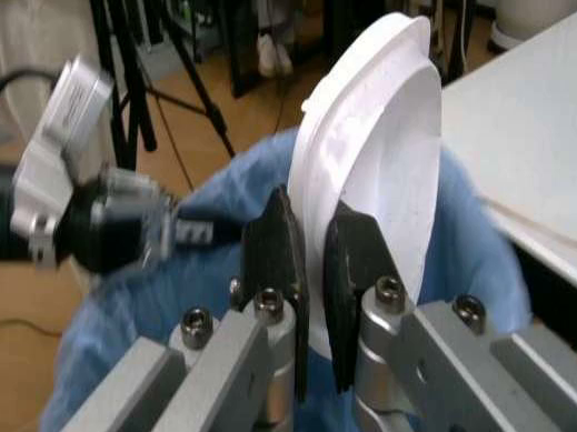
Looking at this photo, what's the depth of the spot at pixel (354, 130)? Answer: 0.12 meters
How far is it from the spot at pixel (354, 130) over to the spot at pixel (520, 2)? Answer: 2.36 meters
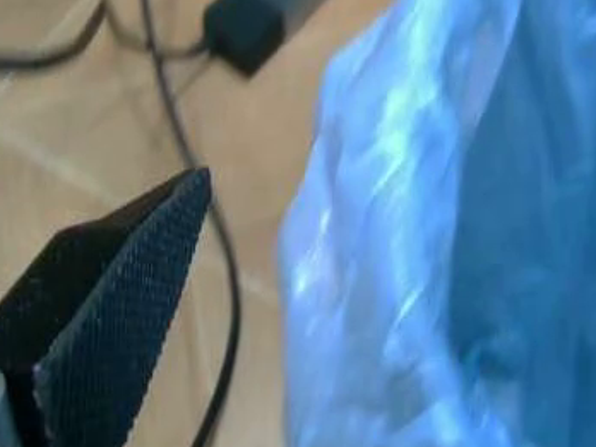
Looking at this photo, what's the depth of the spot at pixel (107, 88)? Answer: 0.48 meters
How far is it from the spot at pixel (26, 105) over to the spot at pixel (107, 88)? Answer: 0.06 meters
